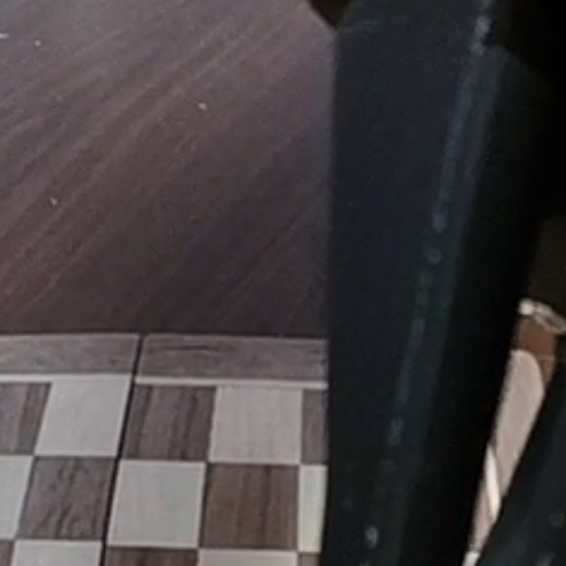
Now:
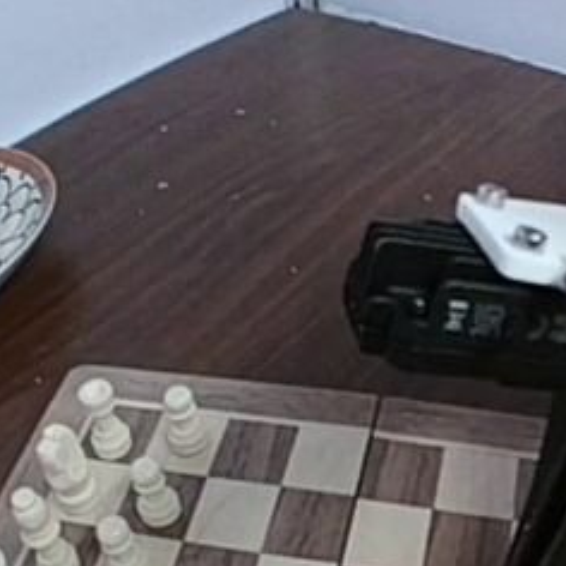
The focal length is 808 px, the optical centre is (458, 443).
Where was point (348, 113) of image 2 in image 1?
[119, 25]
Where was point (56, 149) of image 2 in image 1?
out of view
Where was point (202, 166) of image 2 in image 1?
out of view
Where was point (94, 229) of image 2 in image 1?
out of view
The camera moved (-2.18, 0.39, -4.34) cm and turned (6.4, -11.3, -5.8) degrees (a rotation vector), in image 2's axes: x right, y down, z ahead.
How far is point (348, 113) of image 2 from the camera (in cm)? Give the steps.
Match in image 1: (119, 25)
Lens distortion: too large to triangulate
Depth ≈ 56.2 cm
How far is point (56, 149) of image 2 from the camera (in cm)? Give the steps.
Match in image 1: out of view, so can't triangulate
Depth ≈ 51.7 cm
